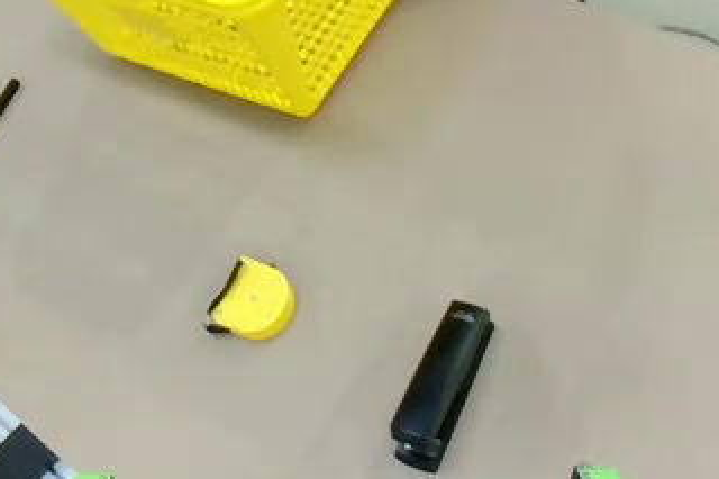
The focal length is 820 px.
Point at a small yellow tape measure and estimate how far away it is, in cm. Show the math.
Location: (255, 304)
Edges: (238, 335), (273, 265)
Apparent size = sqrt((273 - 238)^2 + (335 - 265)^2) = 78 px
Physical size ≈ 6.1 cm
Distance = focal length * physical size / apparent size = 820 * 6.1 / 78 = 64.1 cm
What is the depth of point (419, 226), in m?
0.650
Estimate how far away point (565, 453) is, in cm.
53.2
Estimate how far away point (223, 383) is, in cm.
62.5
